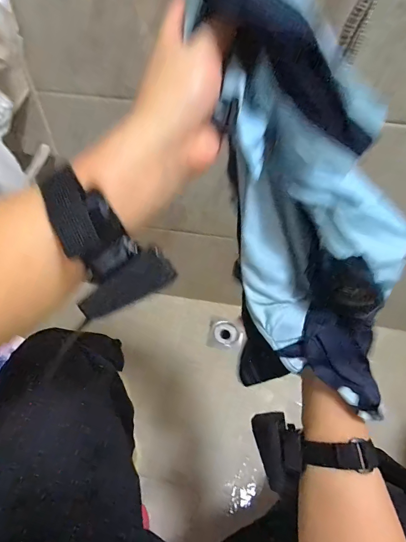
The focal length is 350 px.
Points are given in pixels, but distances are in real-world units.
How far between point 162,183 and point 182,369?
0.824 m

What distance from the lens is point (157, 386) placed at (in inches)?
38.27

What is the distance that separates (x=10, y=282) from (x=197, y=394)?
826 mm

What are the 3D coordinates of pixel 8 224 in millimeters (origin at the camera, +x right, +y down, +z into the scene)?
(-116, -27, 202)

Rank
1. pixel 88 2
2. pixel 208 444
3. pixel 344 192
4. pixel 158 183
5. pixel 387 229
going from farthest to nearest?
pixel 208 444 → pixel 88 2 → pixel 387 229 → pixel 344 192 → pixel 158 183

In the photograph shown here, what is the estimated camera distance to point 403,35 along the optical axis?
49.2 cm

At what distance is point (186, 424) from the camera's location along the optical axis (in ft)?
3.009

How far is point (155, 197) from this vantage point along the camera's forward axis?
0.238m

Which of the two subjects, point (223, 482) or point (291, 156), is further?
point (223, 482)

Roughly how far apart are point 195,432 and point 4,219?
84.8cm

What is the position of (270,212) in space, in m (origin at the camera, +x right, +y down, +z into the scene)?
(0.057, -0.049, 0.312)

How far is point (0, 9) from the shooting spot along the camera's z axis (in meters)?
0.415

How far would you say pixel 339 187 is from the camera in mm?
269

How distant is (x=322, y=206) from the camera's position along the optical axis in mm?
274

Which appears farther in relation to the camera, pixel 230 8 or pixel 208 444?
pixel 208 444

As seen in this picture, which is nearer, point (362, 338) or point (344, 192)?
point (344, 192)

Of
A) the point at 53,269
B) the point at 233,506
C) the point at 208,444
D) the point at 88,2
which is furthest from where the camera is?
the point at 208,444

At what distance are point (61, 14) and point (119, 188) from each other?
0.448 m

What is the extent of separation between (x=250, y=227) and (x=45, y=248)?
0.176 m

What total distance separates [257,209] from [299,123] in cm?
7.6

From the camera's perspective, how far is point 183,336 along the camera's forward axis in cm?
101.3

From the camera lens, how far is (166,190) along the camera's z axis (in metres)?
0.242

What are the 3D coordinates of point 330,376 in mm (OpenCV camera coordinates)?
(115, 97, 315)
